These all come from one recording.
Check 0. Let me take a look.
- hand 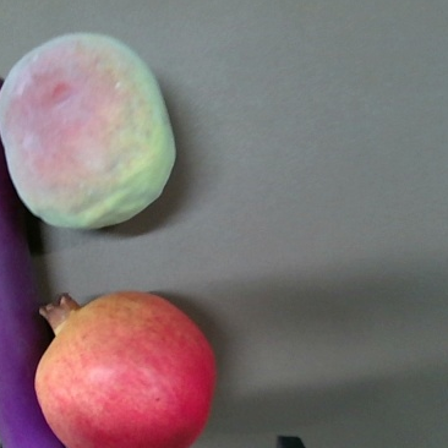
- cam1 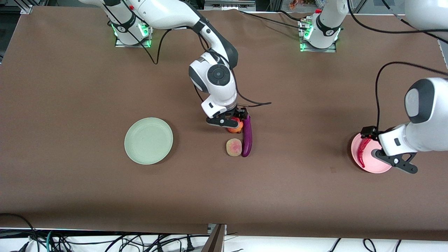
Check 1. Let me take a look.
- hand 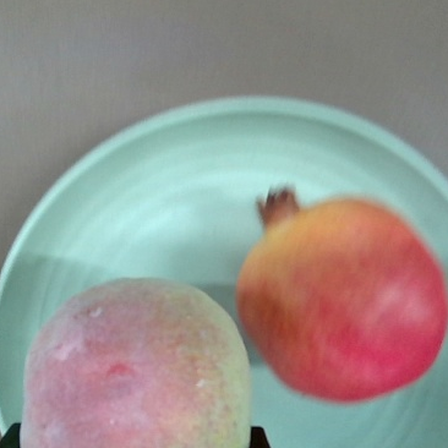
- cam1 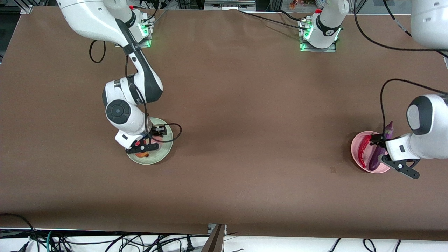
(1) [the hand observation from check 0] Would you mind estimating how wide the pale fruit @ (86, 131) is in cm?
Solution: 6.4
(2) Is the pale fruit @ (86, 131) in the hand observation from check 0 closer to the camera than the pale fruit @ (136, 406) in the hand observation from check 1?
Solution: no
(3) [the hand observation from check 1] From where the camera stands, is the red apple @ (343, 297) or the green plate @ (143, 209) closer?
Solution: red apple
